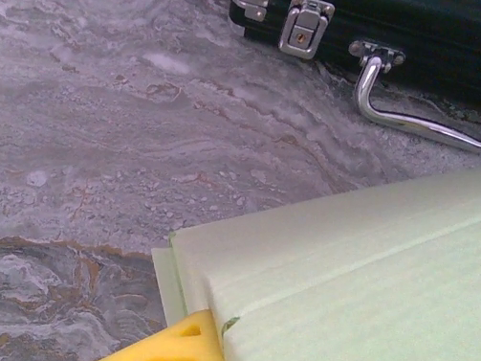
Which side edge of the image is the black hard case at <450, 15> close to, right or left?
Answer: Right.
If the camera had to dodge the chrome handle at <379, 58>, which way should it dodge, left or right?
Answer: Left.
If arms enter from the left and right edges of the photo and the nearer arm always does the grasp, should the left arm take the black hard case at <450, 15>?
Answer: No.
